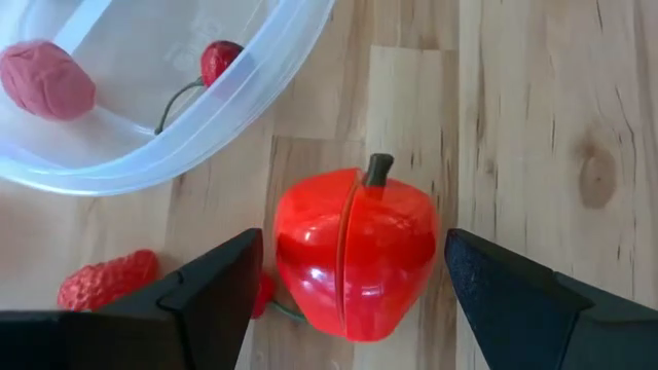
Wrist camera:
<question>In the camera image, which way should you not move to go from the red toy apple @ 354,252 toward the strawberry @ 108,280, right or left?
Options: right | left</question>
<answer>right</answer>
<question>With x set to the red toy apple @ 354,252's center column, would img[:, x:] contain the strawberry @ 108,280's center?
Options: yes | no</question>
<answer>no</answer>
